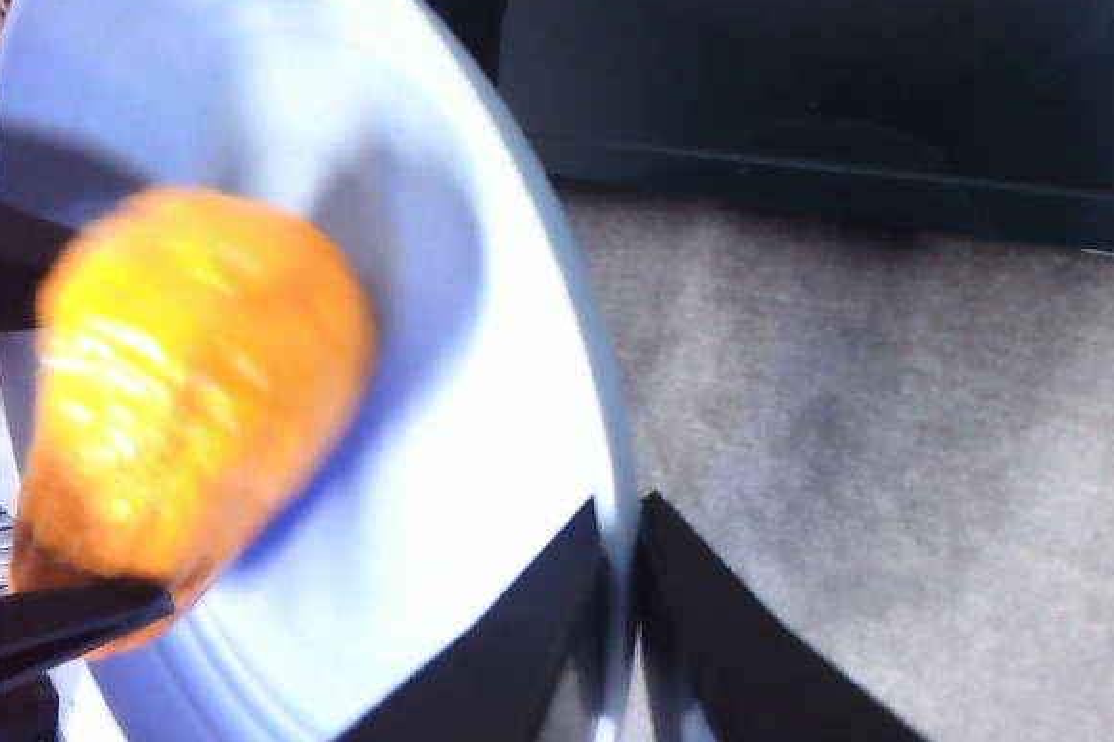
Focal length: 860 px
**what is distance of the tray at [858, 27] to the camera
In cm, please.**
About 18.3 cm.

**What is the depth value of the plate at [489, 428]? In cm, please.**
Looks like 13.2 cm.

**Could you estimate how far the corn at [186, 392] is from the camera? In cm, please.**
12.5 cm.

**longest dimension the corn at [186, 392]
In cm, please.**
6.7 cm, roughly.

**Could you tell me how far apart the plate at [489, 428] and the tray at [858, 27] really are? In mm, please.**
Around 117 mm, point to point.

